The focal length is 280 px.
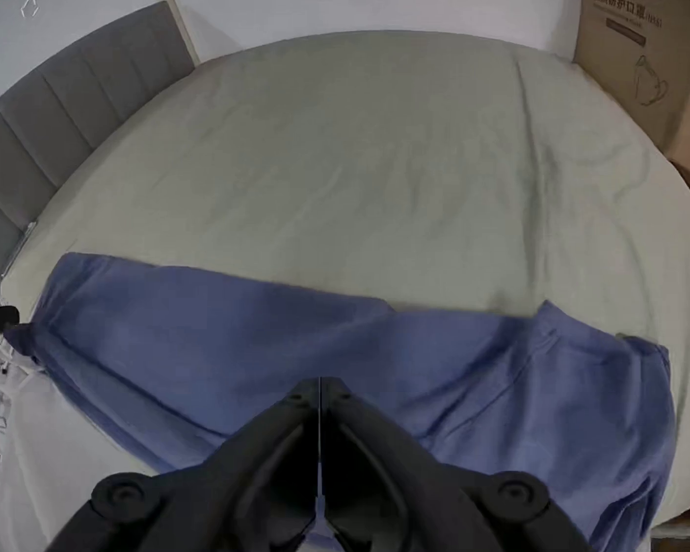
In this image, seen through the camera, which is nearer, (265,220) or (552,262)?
(552,262)

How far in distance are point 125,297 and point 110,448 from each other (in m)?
0.15

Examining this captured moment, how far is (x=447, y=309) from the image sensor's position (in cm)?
19.1

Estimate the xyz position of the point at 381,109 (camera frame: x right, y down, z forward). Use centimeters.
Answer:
(5.7, -23.7, 35.4)

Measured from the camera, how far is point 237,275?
22.9 centimetres

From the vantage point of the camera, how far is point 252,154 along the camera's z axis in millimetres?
328

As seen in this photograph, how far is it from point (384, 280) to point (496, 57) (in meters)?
0.71

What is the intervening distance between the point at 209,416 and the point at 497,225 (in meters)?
0.28

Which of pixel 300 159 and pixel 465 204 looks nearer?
pixel 465 204

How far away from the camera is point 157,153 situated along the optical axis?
39.0 centimetres

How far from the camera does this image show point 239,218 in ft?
0.87

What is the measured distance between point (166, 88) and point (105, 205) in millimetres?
758

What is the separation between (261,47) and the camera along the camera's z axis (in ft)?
2.49

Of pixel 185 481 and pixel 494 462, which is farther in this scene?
pixel 494 462

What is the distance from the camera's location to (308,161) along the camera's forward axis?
0.993 ft

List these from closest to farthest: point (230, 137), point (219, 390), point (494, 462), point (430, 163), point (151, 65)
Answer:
point (494, 462) → point (219, 390) → point (430, 163) → point (230, 137) → point (151, 65)

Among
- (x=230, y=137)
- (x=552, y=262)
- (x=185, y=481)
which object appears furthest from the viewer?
(x=230, y=137)

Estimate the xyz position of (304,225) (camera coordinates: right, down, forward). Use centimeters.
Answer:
(-3.7, -4.6, 25.0)

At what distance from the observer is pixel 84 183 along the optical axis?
1.366ft

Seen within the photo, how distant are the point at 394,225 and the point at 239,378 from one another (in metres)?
0.17

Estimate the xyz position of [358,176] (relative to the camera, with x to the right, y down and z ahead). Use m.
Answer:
(0.015, -0.102, 0.277)

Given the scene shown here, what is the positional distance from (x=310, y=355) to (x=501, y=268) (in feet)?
0.53

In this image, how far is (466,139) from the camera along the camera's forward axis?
0.30 meters
